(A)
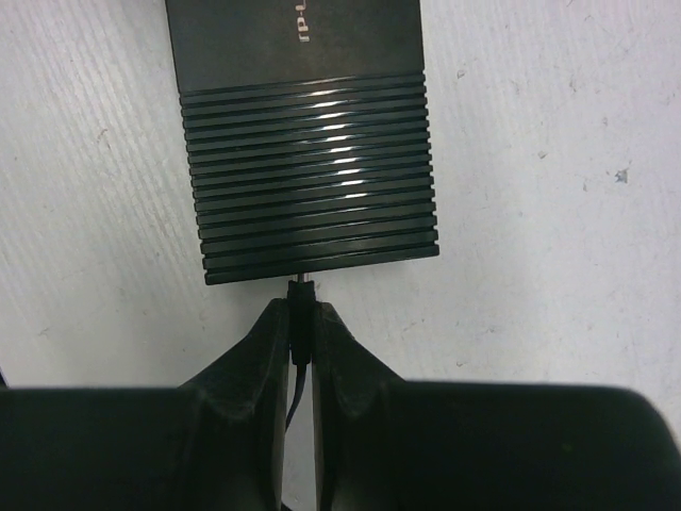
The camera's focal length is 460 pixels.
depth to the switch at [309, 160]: 122 mm.
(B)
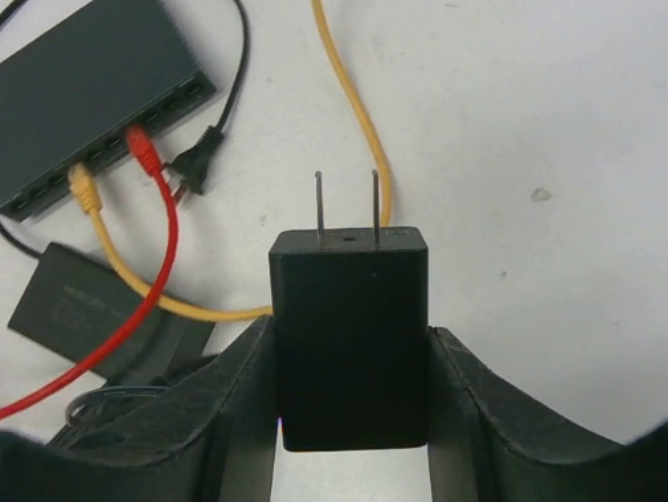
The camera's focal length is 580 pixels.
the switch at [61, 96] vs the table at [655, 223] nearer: The table.
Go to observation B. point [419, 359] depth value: 129 mm.
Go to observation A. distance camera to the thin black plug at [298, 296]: 135 mm.
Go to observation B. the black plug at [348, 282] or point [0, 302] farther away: Point [0, 302].
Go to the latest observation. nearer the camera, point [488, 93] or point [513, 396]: Point [513, 396].
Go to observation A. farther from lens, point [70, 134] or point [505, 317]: Point [505, 317].
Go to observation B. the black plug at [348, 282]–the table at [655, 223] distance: 269 mm.
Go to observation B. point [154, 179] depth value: 359 mm.
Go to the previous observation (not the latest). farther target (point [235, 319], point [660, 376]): Point [660, 376].
